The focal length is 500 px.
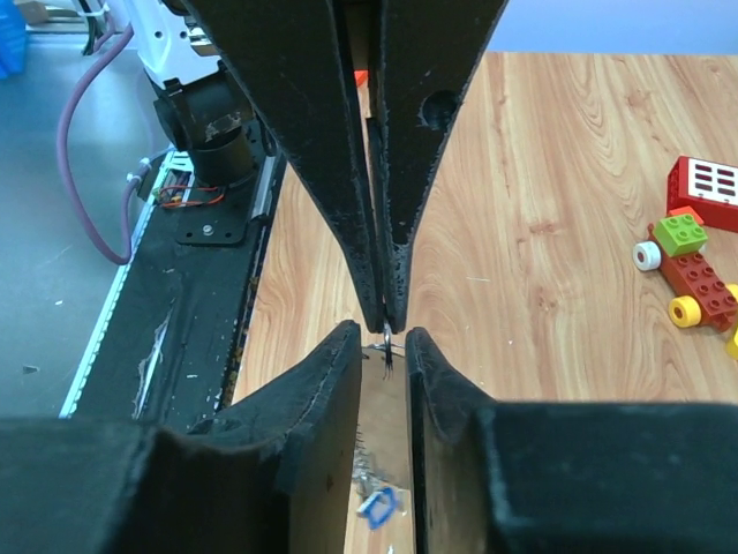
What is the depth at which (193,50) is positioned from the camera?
0.41 meters

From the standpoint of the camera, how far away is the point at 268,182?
555 millimetres

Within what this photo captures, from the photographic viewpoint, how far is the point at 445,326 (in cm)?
44.8

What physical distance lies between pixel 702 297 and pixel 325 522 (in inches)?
17.53

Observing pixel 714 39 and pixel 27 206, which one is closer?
pixel 27 206

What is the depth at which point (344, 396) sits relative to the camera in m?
0.11

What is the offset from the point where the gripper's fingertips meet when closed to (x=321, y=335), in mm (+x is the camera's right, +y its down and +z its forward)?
(-47, 35, 302)

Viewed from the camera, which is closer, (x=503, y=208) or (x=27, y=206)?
(x=503, y=208)

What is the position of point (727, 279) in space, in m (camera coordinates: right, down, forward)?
(0.348, 0.003, 0.454)

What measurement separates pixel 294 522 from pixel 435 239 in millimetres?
451

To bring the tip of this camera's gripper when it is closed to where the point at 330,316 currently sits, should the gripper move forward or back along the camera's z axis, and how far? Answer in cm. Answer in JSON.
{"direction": "forward", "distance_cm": 31.3}

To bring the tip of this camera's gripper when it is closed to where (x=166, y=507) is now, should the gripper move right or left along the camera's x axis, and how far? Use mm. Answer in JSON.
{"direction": "left", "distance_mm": 20}

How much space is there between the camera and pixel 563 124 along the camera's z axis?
592 millimetres

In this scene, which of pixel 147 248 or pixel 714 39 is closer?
pixel 147 248

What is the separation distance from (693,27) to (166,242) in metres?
0.77

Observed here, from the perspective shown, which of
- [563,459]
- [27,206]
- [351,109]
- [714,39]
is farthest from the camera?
[714,39]

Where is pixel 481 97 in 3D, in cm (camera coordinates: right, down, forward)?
(14.6, -23.2, 62.8)

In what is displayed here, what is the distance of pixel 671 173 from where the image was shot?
1.709 ft

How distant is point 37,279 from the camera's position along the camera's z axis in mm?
502

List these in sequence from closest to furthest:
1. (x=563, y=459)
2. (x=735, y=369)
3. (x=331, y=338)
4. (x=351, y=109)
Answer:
(x=563, y=459) → (x=351, y=109) → (x=331, y=338) → (x=735, y=369)

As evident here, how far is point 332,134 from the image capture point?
97mm

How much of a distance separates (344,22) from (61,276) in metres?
0.52

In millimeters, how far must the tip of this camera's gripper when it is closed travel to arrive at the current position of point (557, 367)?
319

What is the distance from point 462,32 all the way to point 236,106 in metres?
0.43

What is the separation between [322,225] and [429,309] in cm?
14.9

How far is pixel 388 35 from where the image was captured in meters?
0.08

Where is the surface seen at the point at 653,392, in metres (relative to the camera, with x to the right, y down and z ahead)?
(0.239, 0.098, 0.399)
